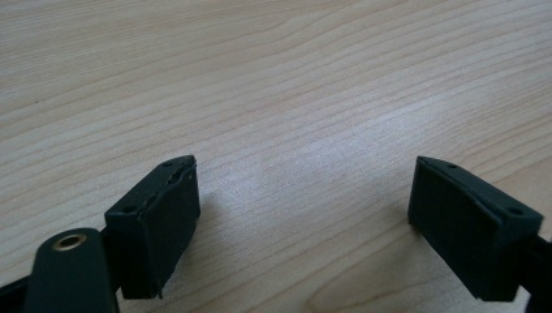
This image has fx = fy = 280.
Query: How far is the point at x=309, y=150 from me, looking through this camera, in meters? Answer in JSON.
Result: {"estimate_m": 0.115}
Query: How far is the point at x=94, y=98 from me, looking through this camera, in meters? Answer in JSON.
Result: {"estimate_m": 0.128}
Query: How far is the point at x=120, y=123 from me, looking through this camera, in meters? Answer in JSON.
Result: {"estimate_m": 0.121}
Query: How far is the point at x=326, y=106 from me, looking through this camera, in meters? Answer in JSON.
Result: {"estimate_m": 0.125}
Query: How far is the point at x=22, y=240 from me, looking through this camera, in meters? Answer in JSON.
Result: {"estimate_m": 0.097}
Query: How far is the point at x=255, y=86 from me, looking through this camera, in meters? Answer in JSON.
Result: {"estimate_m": 0.131}
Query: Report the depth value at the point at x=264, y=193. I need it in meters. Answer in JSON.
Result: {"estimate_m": 0.106}
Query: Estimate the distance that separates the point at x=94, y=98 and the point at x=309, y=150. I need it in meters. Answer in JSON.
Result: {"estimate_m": 0.100}
